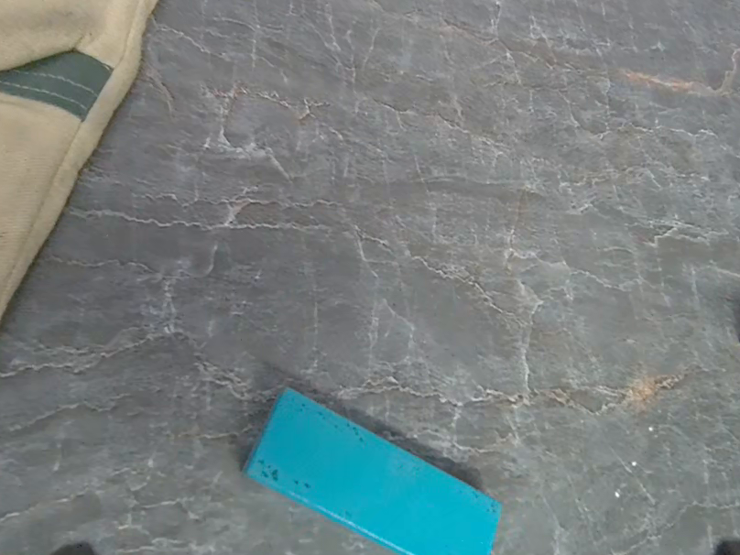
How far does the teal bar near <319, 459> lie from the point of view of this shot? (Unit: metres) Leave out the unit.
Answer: 0.210
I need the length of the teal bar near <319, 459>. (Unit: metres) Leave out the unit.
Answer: 0.090
